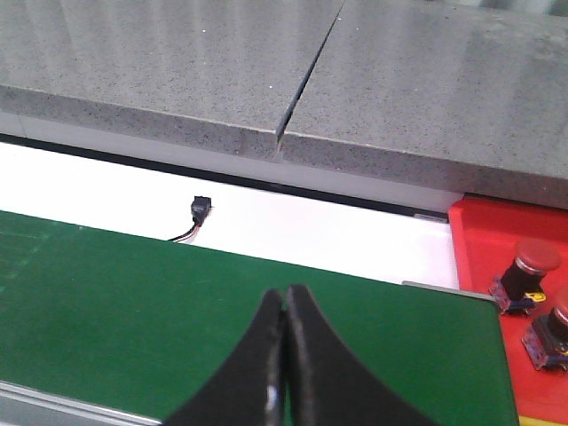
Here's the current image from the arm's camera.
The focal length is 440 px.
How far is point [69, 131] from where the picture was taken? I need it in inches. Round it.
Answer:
approx. 23 inches
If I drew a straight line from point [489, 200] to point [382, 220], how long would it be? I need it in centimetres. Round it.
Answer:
approx. 12 centimetres
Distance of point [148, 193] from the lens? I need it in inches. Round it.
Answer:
approx. 22 inches
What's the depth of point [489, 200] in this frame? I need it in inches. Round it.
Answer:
approx. 20 inches
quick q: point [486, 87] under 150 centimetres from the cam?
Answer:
yep
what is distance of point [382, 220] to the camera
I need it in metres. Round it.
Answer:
approx. 0.53 metres
